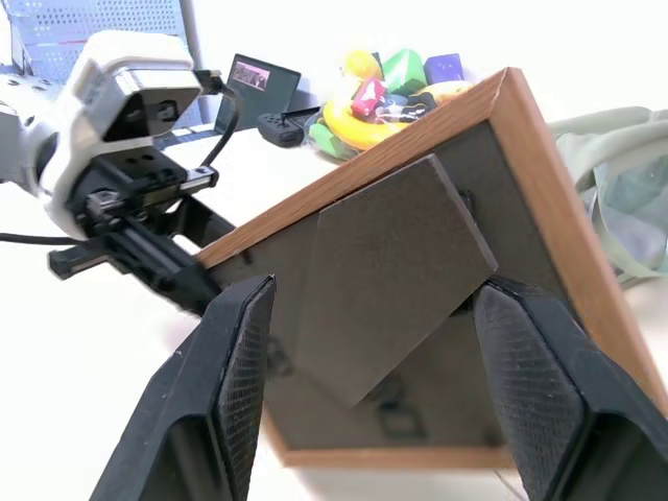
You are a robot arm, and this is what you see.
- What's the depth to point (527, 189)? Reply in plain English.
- In camera coordinates, point (527, 189) has a depth of 11.7 centimeters.
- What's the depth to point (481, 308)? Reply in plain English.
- In camera coordinates, point (481, 308) has a depth of 9.7 centimeters.
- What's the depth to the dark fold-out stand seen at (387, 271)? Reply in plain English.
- In camera coordinates, the dark fold-out stand seen at (387, 271) has a depth of 13.1 centimeters.
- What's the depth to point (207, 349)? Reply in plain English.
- In camera coordinates, point (207, 349) has a depth of 6.8 centimeters.
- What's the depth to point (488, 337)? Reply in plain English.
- In camera coordinates, point (488, 337) has a depth of 9.4 centimeters.
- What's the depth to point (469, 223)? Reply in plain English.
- In camera coordinates, point (469, 223) has a depth of 11.0 centimeters.
